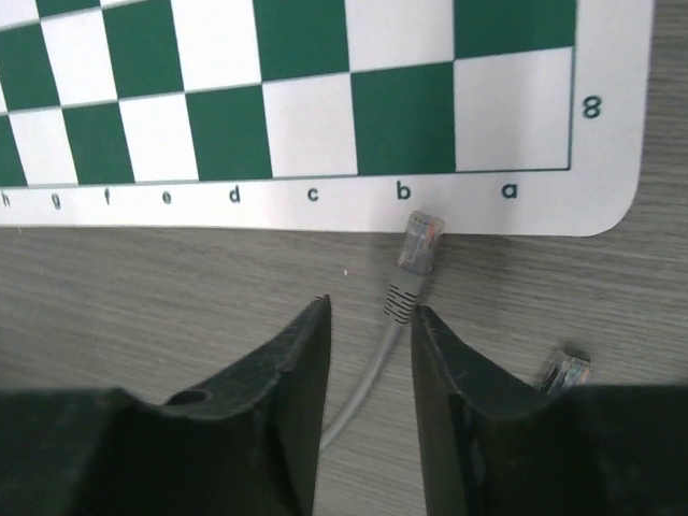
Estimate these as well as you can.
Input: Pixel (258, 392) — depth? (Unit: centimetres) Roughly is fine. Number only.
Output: 8
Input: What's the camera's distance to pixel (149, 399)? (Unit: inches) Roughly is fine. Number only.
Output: 10
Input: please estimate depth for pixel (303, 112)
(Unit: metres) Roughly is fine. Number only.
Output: 0.18
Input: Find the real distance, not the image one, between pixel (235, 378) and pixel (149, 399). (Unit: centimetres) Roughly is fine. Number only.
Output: 21
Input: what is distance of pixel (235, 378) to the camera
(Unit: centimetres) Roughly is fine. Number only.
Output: 9
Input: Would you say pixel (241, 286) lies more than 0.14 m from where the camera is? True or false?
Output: True.
